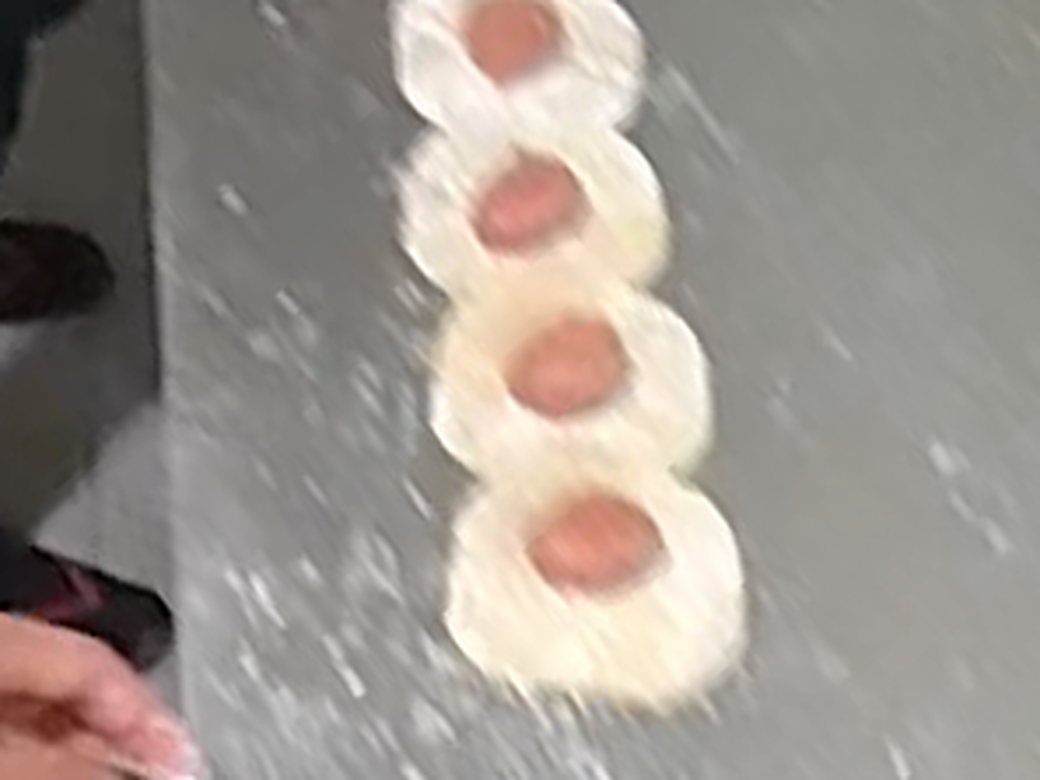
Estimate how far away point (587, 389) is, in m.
0.662
